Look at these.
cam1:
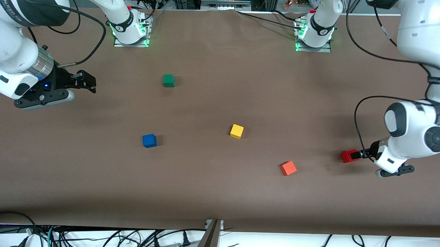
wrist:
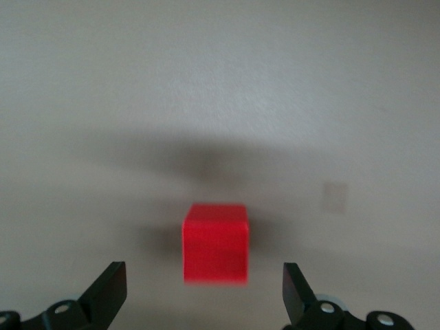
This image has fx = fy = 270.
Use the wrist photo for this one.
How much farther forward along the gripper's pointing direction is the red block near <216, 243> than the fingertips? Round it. 2cm
